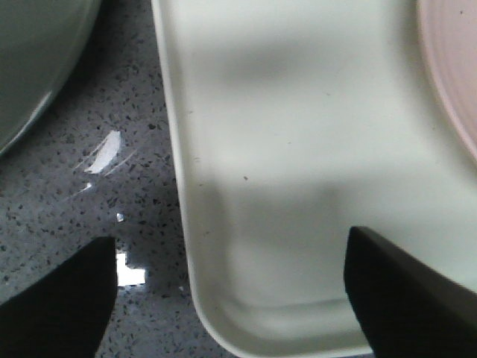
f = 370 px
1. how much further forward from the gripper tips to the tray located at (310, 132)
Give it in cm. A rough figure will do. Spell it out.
five centimetres
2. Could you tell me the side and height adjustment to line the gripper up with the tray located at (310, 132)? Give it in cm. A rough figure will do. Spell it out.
right: four centimetres / up: three centimetres
